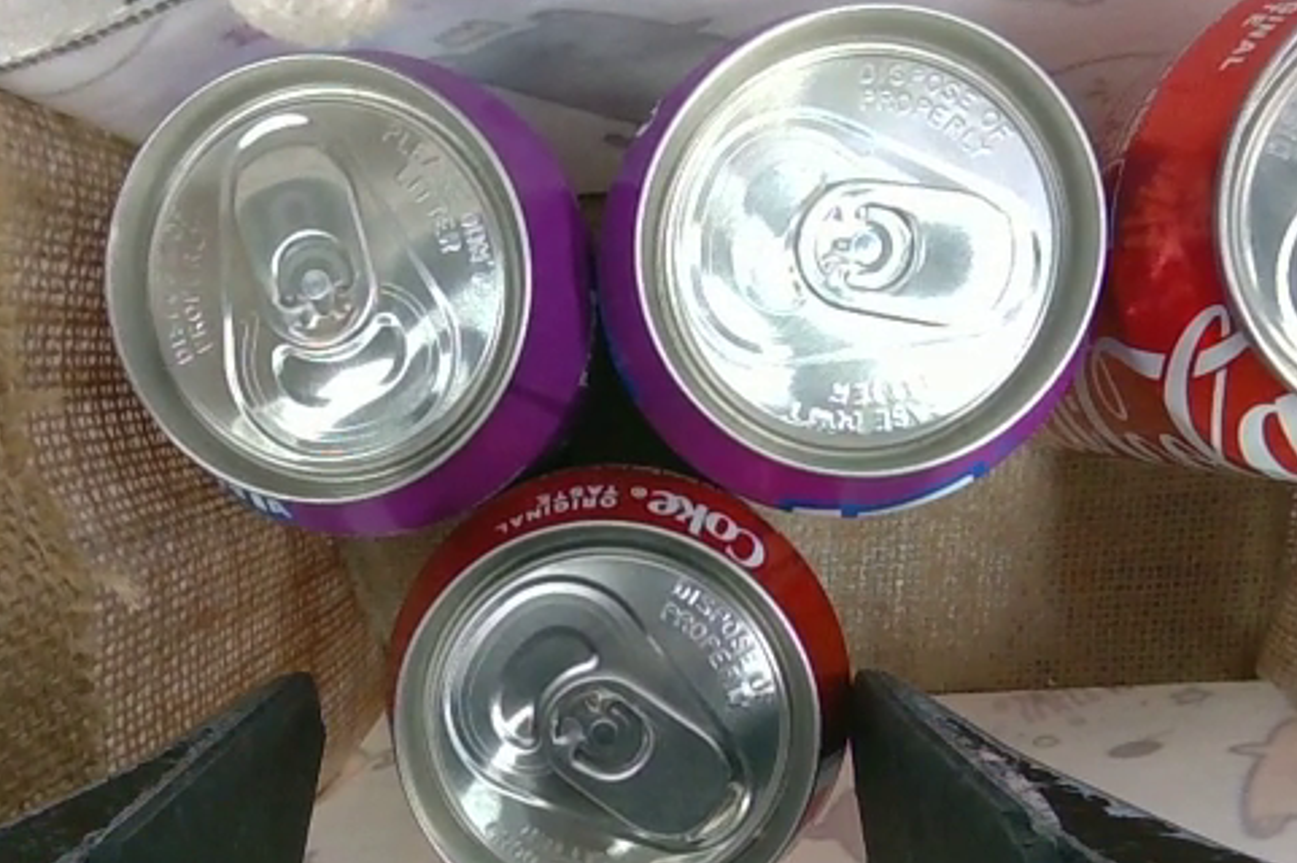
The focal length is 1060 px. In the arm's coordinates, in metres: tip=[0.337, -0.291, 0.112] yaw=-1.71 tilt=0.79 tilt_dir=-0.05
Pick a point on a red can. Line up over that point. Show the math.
Red can: at (1271, 300)
Spot straight below the gripper: (579, 697)
Error right in the image ≈ 0.082 m
Error up in the image ≈ 0.050 m
Image right, in the arm's axes = (cos(yaw), sin(yaw)) = (cos(-1.71), sin(-1.71)) = (-0.139, -0.990)
Image up, in the arm's axes = (-sin(yaw), cos(yaw)) = (0.990, -0.139)
Move = error right · image right + error up · image up = 0.082 · (-0.139, -0.990) + 0.050 · (0.990, -0.139) = (0.038, -0.088) m
Target = tip + move = (0.337, -0.291) + (0.038, -0.088) = (0.375, -0.379) m
Length of the move = √(0.038² + (-0.088)²) = 0.096 m
Lined up before moving (within 0.02 m)? 0.096 ≥ 0.02, so no
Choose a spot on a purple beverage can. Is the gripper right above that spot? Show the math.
Purple beverage can: at (853, 254)
Spot straight below the gripper: (579, 697)
Error right in the image ≈ 0.035 m
Error up in the image ≈ 0.056 m
Image right, in the arm's axes = (cos(yaw), sin(yaw)) = (cos(-1.71), sin(-1.71)) = (-0.139, -0.990)
Image up, in the arm's axes = (-sin(yaw), cos(yaw)) = (0.990, -0.139)
Move = error right · image right + error up · image up = 0.035 · (-0.139, -0.990) + 0.056 · (0.990, -0.139) = (0.051, -0.042) m
Target = tip + move = (0.337, -0.291) + (0.051, -0.042) = (0.388, -0.333) m
Length of the move = √(0.051² + (-0.042)²) = 0.066 m
Lined up (within 0.02 m)? 0.066 ≥ 0.02, so no
